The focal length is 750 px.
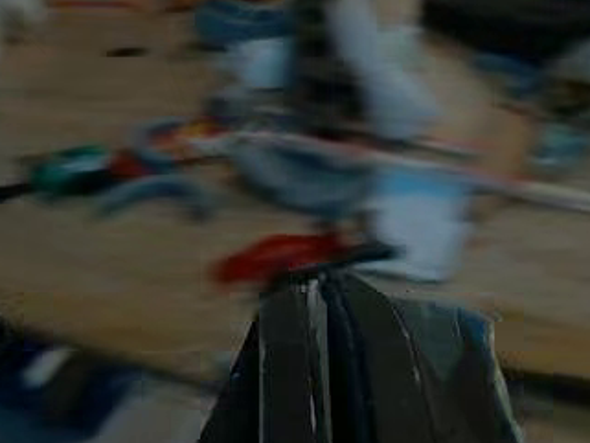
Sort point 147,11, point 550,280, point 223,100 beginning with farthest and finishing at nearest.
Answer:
point 147,11, point 223,100, point 550,280

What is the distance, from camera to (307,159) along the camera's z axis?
1.347 ft

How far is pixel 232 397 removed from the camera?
0.264 ft

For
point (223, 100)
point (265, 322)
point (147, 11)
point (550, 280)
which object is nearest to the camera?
point (265, 322)

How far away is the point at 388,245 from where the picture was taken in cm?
35.6

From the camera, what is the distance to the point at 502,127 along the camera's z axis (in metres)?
0.453

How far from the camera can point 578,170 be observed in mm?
406

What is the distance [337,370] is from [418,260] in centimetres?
27.3

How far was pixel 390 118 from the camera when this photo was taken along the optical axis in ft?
1.421

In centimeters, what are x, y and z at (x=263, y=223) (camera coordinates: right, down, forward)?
(-1.6, 0.1, 38.1)

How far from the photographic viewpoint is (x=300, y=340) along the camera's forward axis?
0.086 m

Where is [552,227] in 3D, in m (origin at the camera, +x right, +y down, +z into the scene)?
(0.124, 0.002, 0.369)

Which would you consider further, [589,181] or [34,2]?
[34,2]

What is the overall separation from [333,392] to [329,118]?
37.6cm

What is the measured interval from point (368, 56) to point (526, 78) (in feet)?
0.379

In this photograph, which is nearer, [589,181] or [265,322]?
[265,322]

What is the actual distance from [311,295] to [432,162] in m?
0.335

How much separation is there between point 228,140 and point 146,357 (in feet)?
0.554

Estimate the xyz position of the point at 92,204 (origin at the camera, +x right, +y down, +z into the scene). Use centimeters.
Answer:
(-11.1, -0.9, 40.5)

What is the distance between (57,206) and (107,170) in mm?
36

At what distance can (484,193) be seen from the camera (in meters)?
0.392

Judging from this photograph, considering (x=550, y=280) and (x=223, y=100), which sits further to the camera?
(x=223, y=100)

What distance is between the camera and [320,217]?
37.9cm
